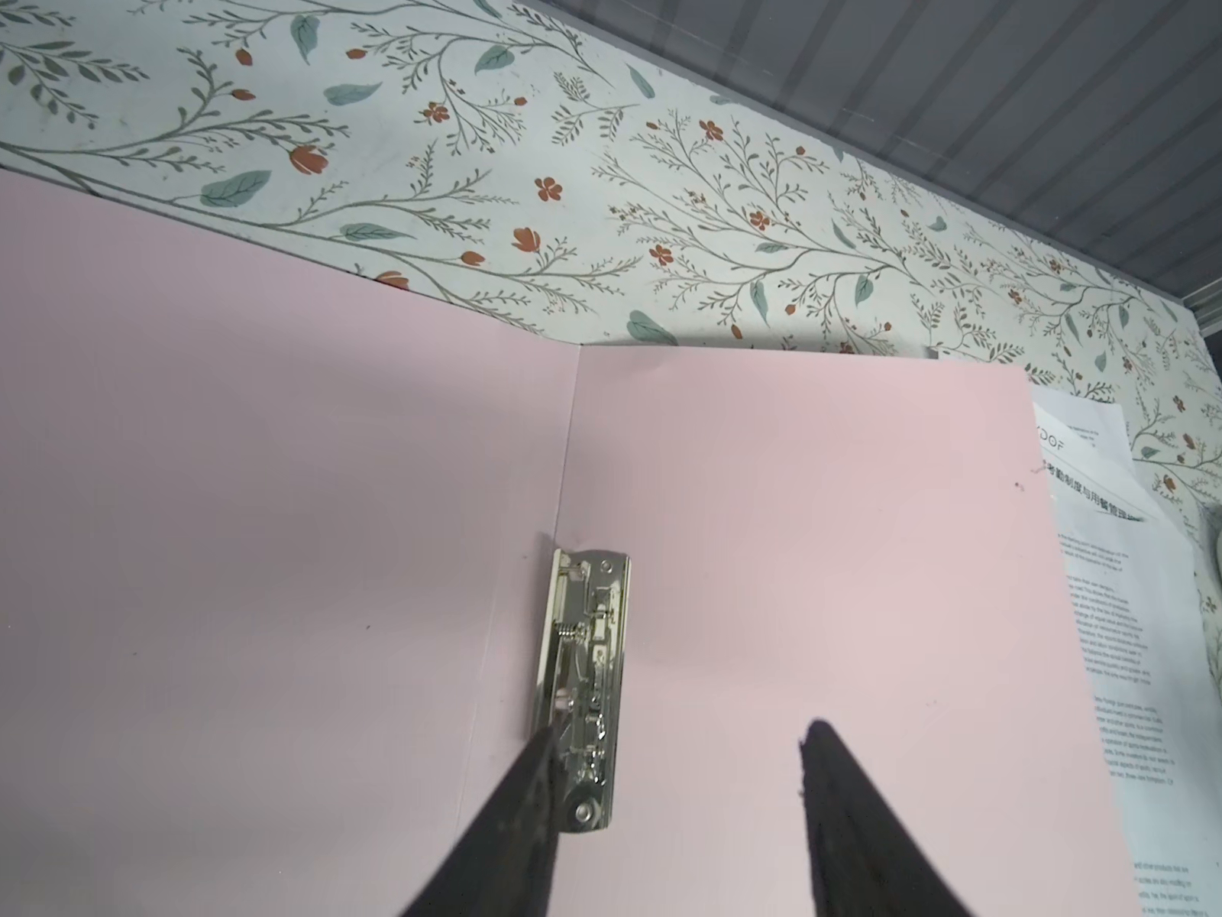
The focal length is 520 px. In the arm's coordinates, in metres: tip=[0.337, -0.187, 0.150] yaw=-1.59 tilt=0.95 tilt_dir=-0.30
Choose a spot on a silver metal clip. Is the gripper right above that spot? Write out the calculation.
Silver metal clip: at (581, 657)
Going straight down, the gripper lands at: (553, 734)
Error right in the image ≈ 0.006 m
Error up in the image ≈ 0.026 m
Image right, in the arm's axes = (cos(yaw), sin(yaw)) = (cos(-1.59), sin(-1.59)) = (-0.019, -1.000)
Image up, in the arm's axes = (-sin(yaw), cos(yaw)) = (1.000, -0.019)
Move = error right · image right + error up · image up = 0.006 · (-0.019, -1.000) + 0.026 · (1.000, -0.019) = (0.026, -0.006) m
Goal = tip + move = (0.337, -0.187) + (0.026, -0.006) = (0.363, -0.193) m
Length of the move = √(0.026² + (-0.006)²) = 0.027 m
Lined up (within 0.02 m)? 0.027 ≥ 0.02, so no
